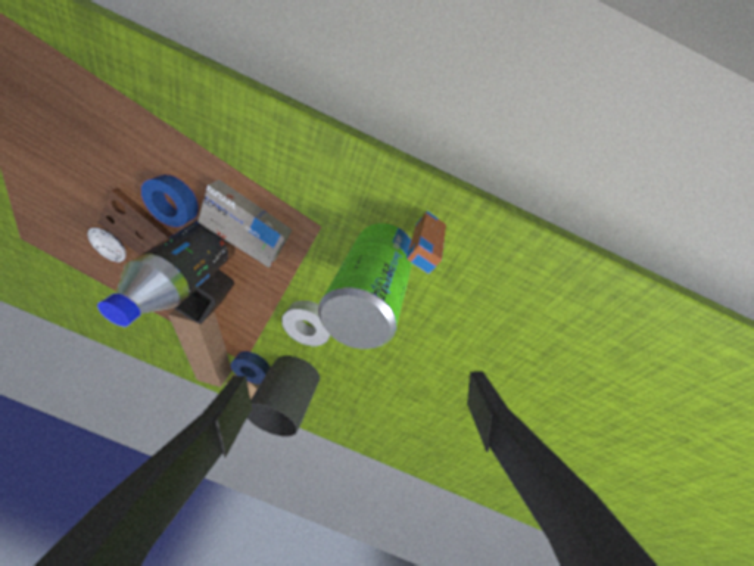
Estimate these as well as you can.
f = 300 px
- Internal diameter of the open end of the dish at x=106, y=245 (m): 0.048 meters
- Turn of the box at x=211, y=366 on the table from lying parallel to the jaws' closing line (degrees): 83°
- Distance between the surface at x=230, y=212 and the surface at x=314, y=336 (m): 0.195 meters
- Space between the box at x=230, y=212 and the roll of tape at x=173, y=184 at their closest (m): 0.014 meters
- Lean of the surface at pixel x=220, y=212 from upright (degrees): 90°
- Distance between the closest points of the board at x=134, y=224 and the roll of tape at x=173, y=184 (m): 0.028 meters
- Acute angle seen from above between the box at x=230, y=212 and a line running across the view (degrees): 34°
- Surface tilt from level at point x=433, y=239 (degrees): 90°
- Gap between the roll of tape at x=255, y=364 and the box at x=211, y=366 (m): 0.018 meters
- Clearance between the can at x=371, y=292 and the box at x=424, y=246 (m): 0.013 meters
